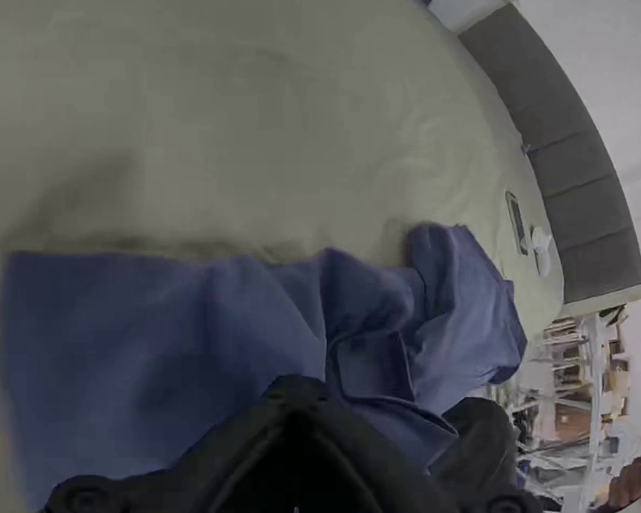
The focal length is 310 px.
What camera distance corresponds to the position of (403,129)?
0.300 meters

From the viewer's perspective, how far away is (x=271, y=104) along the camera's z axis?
18.5 cm

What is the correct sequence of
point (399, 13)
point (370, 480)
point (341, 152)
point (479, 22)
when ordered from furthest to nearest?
point (479, 22), point (399, 13), point (341, 152), point (370, 480)

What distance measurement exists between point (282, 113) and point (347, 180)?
67 mm

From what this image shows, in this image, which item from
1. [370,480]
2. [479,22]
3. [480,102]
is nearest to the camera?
[370,480]

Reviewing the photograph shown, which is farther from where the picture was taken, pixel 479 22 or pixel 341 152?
pixel 479 22

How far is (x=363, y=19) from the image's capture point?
339 millimetres

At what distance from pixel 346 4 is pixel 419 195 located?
0.290 m

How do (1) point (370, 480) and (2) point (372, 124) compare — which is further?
(2) point (372, 124)

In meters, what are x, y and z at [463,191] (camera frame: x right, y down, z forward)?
(0.193, -0.086, 0.378)

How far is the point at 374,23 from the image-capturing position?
0.358 m

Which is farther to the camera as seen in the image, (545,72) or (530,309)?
(545,72)

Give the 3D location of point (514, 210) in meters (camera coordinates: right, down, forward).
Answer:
(0.425, -0.098, 0.580)

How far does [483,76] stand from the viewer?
2.740 feet

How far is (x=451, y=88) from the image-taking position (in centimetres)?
50.6

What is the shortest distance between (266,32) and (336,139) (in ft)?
0.351

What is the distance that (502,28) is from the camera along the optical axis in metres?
0.827

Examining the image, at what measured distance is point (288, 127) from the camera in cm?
19.1

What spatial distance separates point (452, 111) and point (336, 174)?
379mm

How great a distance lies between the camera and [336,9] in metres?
0.294

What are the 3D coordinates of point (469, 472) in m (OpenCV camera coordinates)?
(0.172, 0.243, 0.264)

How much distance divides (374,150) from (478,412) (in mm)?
323

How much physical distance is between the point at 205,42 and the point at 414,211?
0.221 metres
